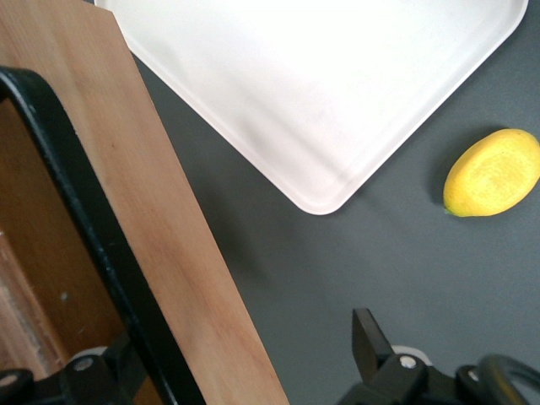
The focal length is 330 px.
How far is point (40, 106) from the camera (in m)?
0.099
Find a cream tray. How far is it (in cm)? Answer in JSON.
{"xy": [321, 76], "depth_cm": 32.3}
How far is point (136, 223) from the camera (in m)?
0.145
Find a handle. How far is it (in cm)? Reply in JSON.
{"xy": [101, 240], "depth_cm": 10.4}
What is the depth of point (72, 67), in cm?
14.6
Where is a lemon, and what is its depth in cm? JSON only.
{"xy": [491, 172], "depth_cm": 26.5}
